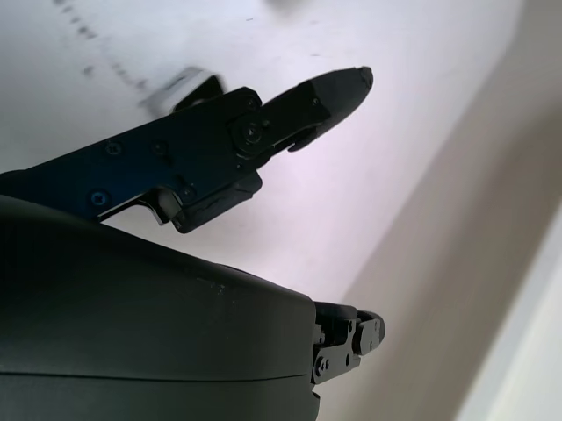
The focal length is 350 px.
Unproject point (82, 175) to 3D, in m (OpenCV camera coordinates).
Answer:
(-0.042, -0.007, 0.069)

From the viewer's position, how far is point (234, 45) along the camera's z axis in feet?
0.71

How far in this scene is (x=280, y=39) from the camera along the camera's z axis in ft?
0.79

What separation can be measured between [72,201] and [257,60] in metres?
0.20

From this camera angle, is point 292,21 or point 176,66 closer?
point 176,66

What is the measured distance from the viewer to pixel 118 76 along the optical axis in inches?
6.88

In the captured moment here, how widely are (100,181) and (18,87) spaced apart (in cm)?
11.8

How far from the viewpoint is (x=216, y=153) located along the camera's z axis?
3.37 inches

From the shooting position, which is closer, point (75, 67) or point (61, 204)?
point (61, 204)

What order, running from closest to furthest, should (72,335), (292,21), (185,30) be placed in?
(72,335) → (185,30) → (292,21)

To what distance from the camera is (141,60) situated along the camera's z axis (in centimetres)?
18.0

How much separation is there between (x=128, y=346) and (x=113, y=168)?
37mm

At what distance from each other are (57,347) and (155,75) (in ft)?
0.57

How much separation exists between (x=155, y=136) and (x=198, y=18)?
147 millimetres

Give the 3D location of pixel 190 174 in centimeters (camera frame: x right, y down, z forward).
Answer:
(-2.3, -0.9, 8.2)

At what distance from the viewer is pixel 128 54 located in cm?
17.3

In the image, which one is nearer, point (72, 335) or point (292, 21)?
point (72, 335)

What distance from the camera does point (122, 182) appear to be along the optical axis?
0.07 meters

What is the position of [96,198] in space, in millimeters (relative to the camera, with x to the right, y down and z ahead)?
(-40, -3, 70)

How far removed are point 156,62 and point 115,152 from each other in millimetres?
136

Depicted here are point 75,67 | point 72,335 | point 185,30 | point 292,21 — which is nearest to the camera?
point 72,335

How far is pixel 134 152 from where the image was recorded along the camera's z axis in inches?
2.94

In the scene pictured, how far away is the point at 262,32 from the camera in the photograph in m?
0.23
